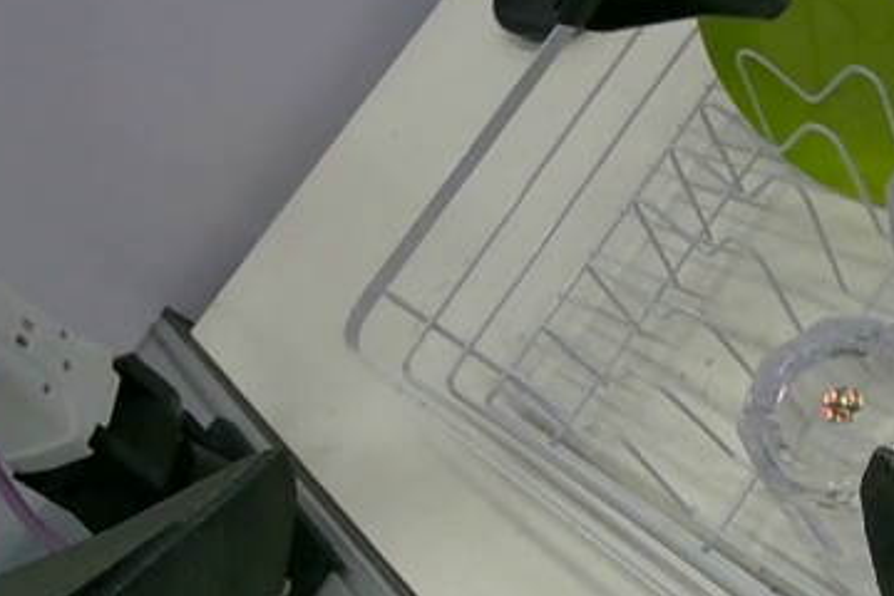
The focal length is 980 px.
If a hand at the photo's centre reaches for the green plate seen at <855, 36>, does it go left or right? right
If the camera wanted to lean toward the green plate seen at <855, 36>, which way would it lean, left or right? right
